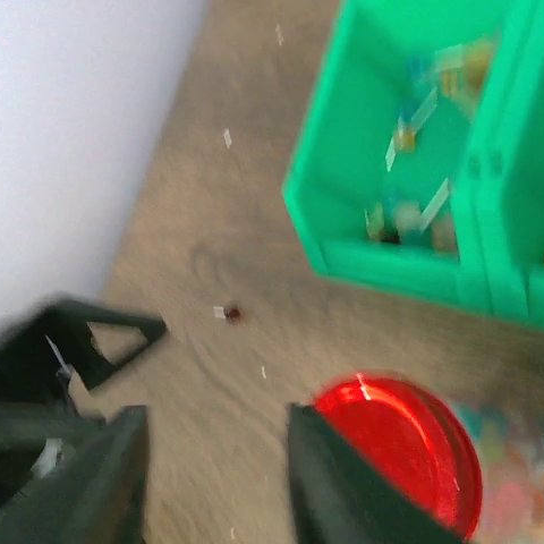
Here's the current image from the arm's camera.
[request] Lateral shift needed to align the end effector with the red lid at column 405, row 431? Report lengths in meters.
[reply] right by 0.061
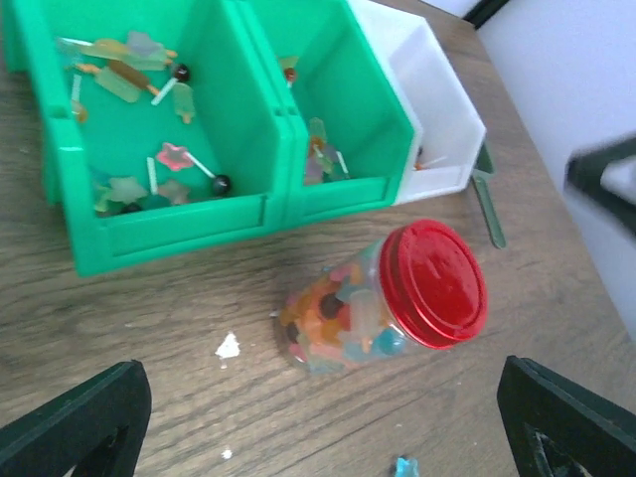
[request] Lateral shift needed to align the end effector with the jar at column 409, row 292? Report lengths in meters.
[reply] right by 0.038
